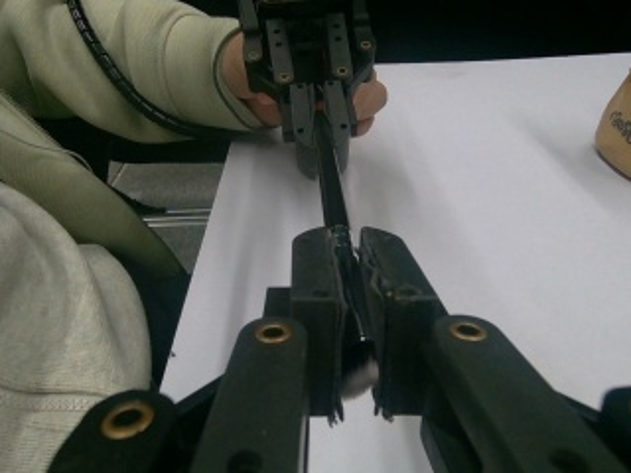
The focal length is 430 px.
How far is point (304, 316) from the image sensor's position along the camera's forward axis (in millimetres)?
78

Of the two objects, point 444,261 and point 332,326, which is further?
point 444,261

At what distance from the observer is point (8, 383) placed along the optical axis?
0.654ft

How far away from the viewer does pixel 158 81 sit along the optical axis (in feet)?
1.15

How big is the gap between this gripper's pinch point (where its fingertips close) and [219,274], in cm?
14.3

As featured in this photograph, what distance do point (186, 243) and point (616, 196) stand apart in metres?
1.04

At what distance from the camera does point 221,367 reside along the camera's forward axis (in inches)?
7.64

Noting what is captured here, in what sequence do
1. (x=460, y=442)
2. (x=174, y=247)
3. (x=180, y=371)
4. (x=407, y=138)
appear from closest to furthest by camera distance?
(x=460, y=442)
(x=180, y=371)
(x=407, y=138)
(x=174, y=247)

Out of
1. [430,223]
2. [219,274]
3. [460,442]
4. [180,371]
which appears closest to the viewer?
[460,442]

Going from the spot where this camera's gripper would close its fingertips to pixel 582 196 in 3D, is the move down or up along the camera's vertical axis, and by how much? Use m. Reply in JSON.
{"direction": "up", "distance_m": 0.033}

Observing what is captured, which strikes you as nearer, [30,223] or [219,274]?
[219,274]

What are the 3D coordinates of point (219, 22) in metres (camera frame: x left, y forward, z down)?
(0.074, 0.327, -0.165)

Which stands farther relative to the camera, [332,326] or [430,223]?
[430,223]

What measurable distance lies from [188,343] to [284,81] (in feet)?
0.46

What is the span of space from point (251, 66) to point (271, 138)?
0.14 meters

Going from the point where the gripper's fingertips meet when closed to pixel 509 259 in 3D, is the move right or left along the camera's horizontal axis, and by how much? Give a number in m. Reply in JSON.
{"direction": "right", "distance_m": 0.103}

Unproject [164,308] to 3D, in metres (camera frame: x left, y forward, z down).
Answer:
(0.114, 0.321, 0.054)

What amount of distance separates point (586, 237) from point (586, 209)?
0.03 m

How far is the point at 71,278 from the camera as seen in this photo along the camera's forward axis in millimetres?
251

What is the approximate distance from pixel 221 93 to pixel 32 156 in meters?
0.14

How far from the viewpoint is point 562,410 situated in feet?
0.18

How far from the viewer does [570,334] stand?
20.3 centimetres

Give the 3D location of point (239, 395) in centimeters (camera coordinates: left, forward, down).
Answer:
(1.0, 5.8, 2.2)

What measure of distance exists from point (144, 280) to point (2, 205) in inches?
4.74

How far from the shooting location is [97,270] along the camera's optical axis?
1.033ft

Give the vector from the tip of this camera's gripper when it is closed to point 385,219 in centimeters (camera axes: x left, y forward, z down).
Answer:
(-3.8, 16.4, -1.7)

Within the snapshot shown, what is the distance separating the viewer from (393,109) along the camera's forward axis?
0.41 metres
